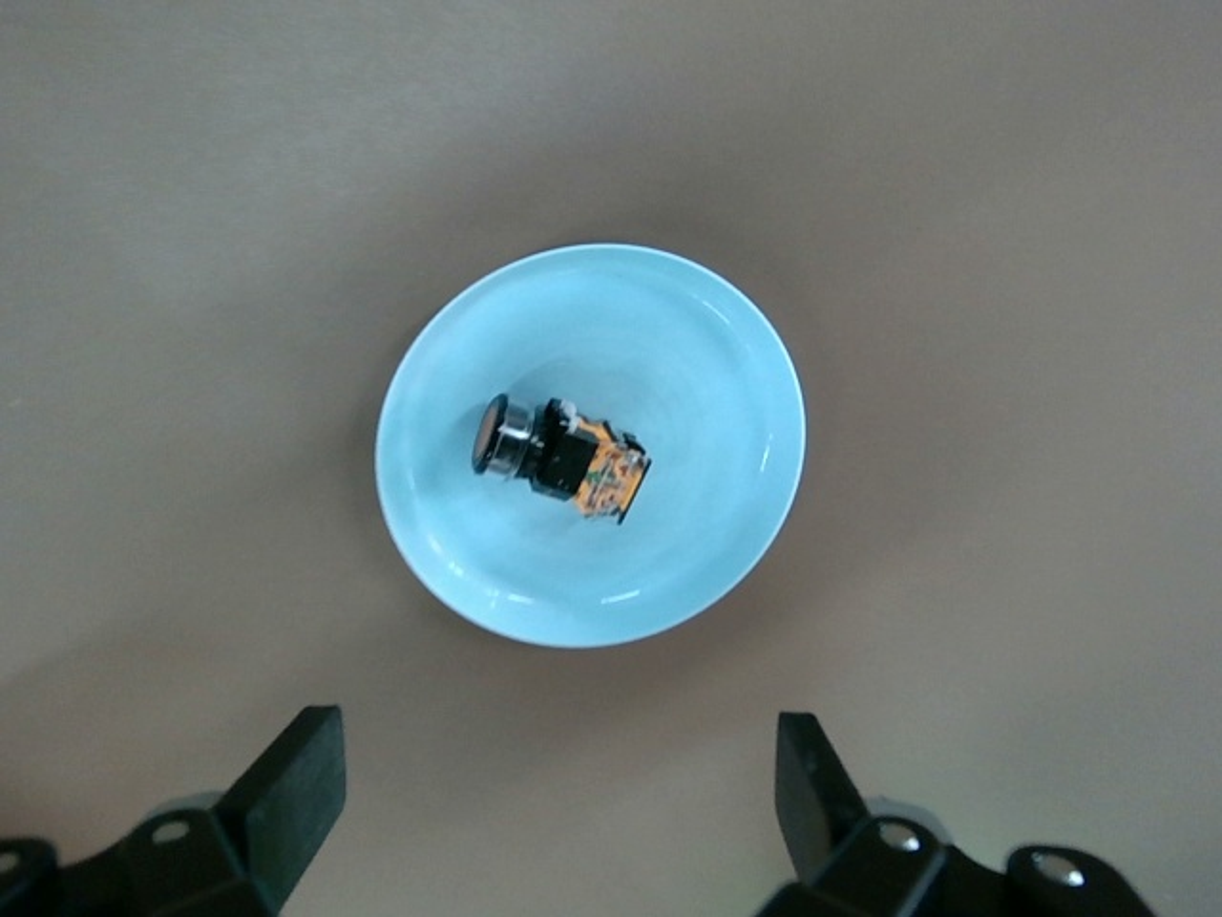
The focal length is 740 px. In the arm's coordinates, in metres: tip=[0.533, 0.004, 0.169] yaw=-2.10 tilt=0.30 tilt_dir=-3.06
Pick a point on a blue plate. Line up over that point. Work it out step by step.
Blue plate: at (592, 570)
Spot straight below the gripper: (521, 481)
Offset right in the image ≈ 0.033 m
Offset up in the image ≈ -0.061 m
Image right, in the arm's axes = (cos(yaw), sin(yaw)) = (cos(-2.10), sin(-2.10)) = (-0.505, -0.863)
Image up, in the arm's axes = (-sin(yaw), cos(yaw)) = (0.863, -0.505)
Move = offset right × image right + offset up × image up = 0.033 × (-0.505, -0.863) + (-0.061) × (0.863, -0.505) = (-0.069, 0.002) m
Target = tip + move = (0.533, 0.004) + (-0.069, 0.002) = (0.464, 0.006) m
Distance to move = √((-0.069)² + 0.002²) = 0.069 m
Already lined up (within 0.02 m)? 0.069 ≥ 0.02, so no
